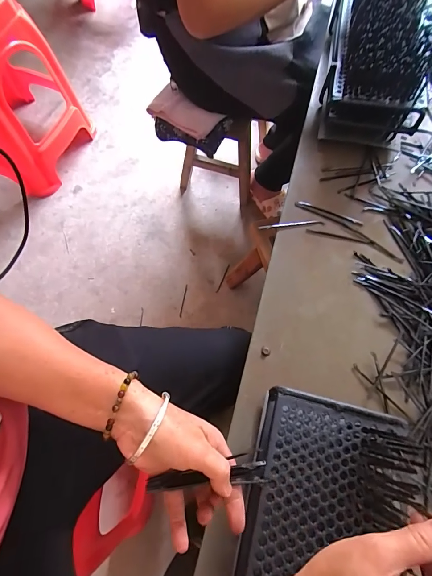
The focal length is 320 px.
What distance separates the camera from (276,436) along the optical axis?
329 mm

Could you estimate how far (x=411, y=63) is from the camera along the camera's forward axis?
46.2 cm

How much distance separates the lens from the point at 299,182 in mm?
545

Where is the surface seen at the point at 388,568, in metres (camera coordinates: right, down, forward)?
(0.113, 0.182, 0.205)

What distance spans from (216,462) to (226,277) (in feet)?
2.662

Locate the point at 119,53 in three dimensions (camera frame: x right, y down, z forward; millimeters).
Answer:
(-473, -1148, 1544)

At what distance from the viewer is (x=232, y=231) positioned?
43.67 inches

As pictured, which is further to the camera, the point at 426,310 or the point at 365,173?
the point at 365,173

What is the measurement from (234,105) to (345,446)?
0.769 m

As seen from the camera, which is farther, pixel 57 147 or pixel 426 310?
pixel 57 147

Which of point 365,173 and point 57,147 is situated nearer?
point 365,173

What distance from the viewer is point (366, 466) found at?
325mm

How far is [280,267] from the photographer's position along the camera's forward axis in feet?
1.611

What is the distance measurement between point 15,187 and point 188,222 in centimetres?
63.3

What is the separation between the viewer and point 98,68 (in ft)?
4.911

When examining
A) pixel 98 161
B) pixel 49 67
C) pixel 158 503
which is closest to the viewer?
pixel 158 503

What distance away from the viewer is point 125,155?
126.3cm

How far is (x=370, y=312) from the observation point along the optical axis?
0.465m

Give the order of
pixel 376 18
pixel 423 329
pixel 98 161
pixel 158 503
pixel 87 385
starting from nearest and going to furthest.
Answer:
pixel 87 385 < pixel 423 329 < pixel 376 18 < pixel 158 503 < pixel 98 161

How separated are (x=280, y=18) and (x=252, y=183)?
0.494 meters

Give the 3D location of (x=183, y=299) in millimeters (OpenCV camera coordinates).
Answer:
(-104, 36, 1010)

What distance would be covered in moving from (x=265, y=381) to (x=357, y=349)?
0.454 ft

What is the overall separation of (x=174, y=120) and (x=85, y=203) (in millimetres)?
510
